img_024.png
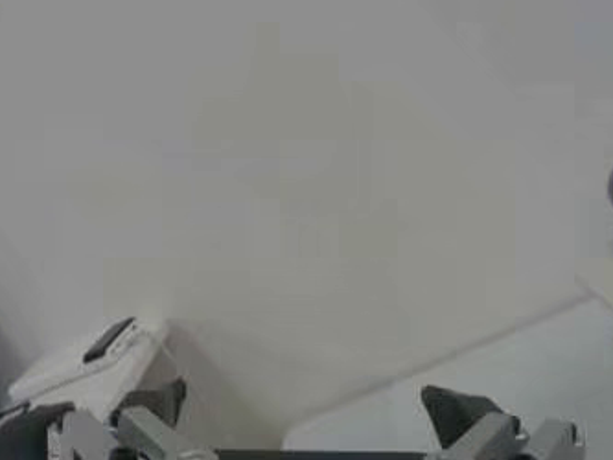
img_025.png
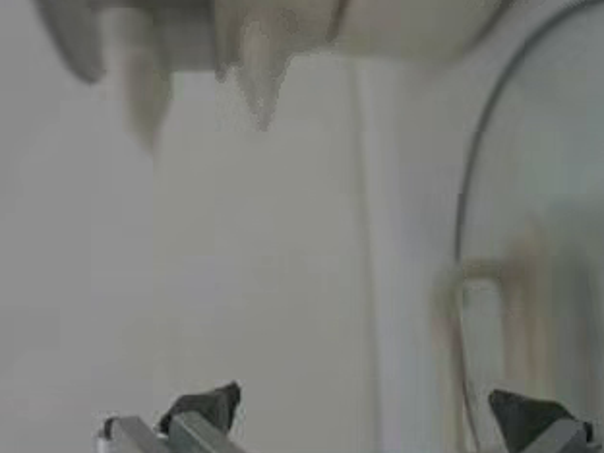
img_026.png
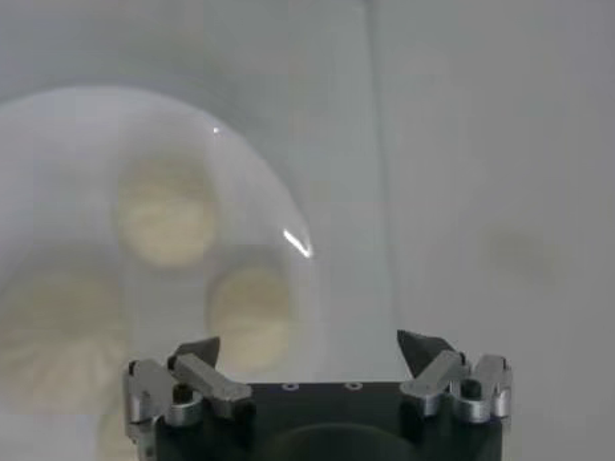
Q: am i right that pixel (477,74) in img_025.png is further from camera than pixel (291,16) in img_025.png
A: Yes.
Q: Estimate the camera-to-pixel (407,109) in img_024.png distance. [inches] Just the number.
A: 26
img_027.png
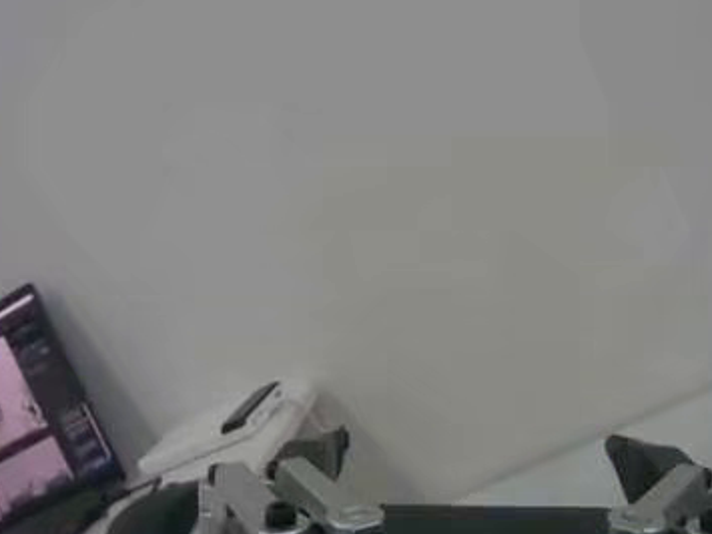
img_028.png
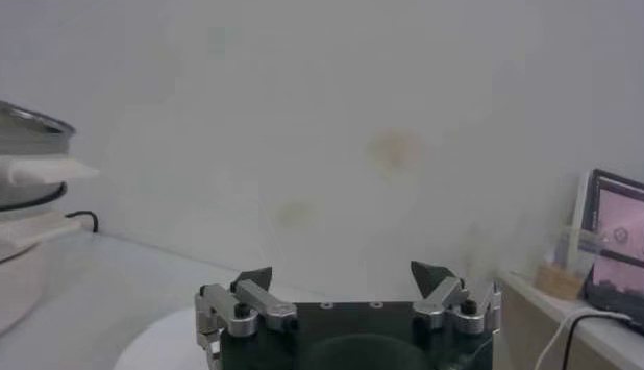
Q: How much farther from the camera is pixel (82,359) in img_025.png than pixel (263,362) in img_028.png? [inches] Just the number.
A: 20
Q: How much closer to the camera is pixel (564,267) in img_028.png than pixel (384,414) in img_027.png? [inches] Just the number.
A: 8
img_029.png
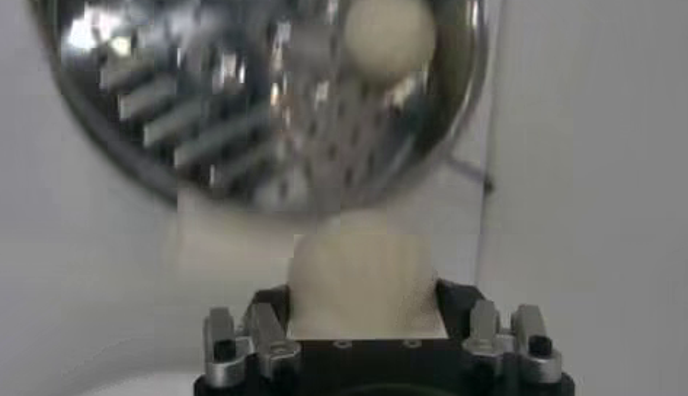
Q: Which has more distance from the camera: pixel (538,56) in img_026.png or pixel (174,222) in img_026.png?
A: pixel (538,56) in img_026.png
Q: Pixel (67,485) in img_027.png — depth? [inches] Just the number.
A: 32
